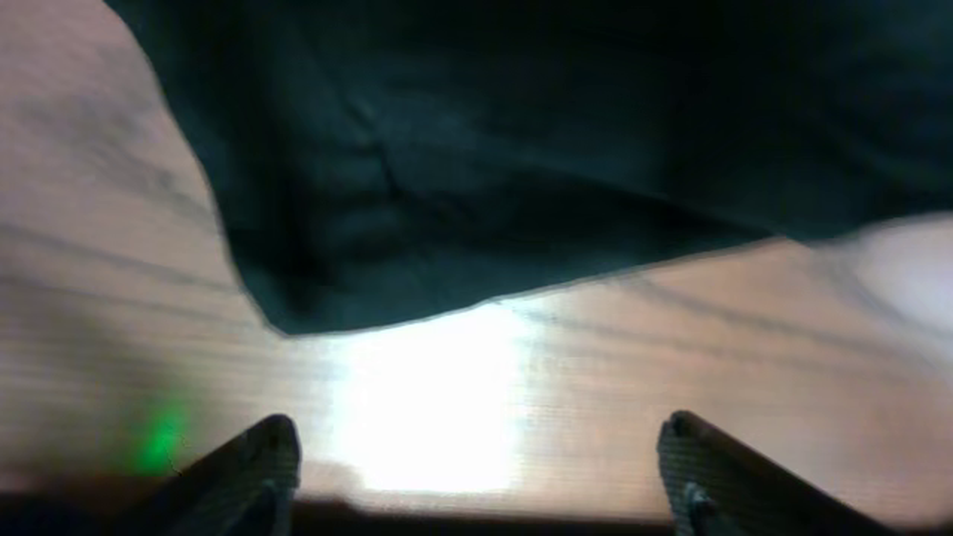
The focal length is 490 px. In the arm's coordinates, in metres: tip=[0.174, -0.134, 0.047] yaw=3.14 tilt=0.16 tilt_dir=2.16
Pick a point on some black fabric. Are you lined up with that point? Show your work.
Black fabric: at (465, 151)
Going straight down, the gripper lands at: (462, 276)
Offset right in the image ≈ 0.001 m
Offset up in the image ≈ 0.038 m
Image right, in the arm's axes = (cos(yaw), sin(yaw)) = (cos(3.14), sin(3.14)) = (-1.000, 0.002)
Image up, in the arm's axes = (-sin(yaw), cos(yaw)) = (-0.002, -1.000)
Move = offset right × image right + offset up × image up = 0.001 × (-1.000, 0.002) + 0.038 × (-0.002, -1.000) = (-0.001, -0.038) m
Target = tip + move = (0.174, -0.134) + (-0.001, -0.038) = (0.173, -0.172) m
Distance to move = √((-0.001)² + (-0.038)²) = 0.038 m
Lined up (within 0.02 m)? 0.038 ≥ 0.02, so no
